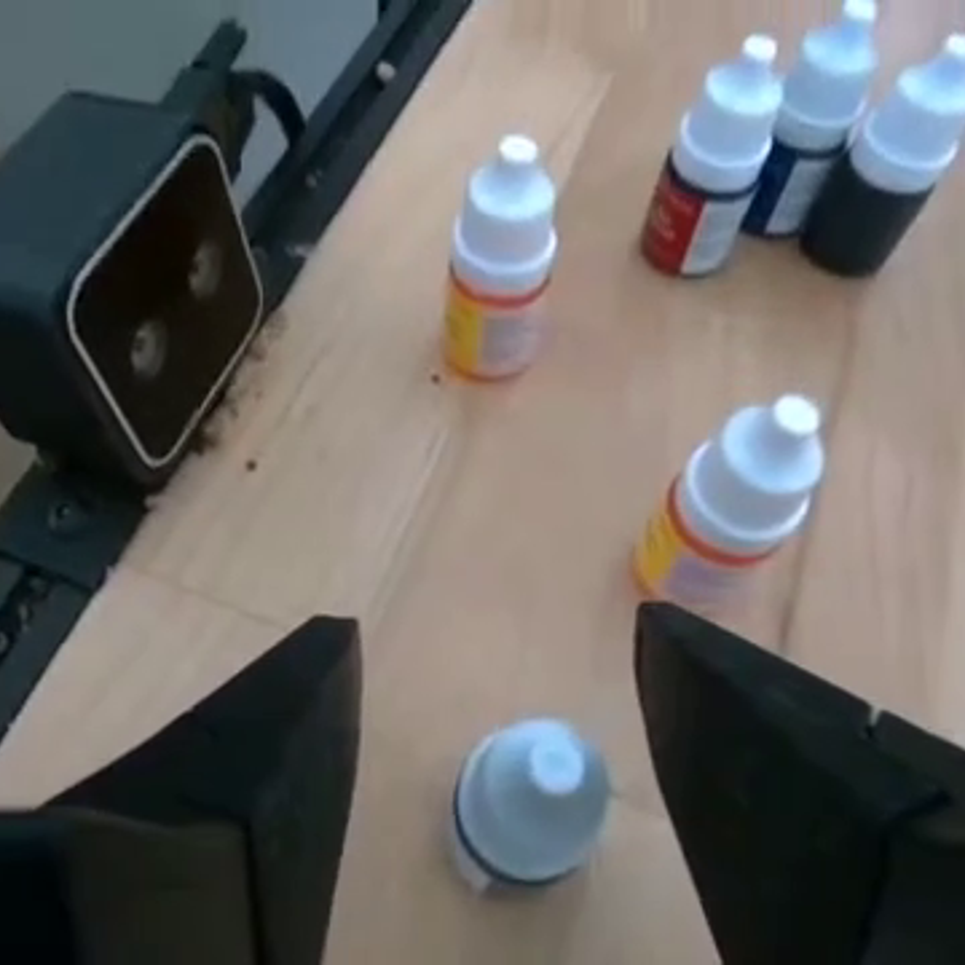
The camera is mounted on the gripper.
To crop the white cap at [730, 116] out of the photo while keeping the small white-capped bottle at [738, 499], which edge should you trim from: top or bottom? top
If the tiny white-capped bottle at [505, 226] tows the small white-capped bottle at [738, 499] behind it, which way is the pair heading in the image, right or left? left
Packing a shelf left to right in the order shown in the photo, does the tiny white-capped bottle at [505, 226] go in before or after the white cap at [730, 116]? before
Which side of the photo, bottom or top, should a crop start from so that the white cap at [730, 116] disappears before the small white-capped bottle at [738, 499]? top
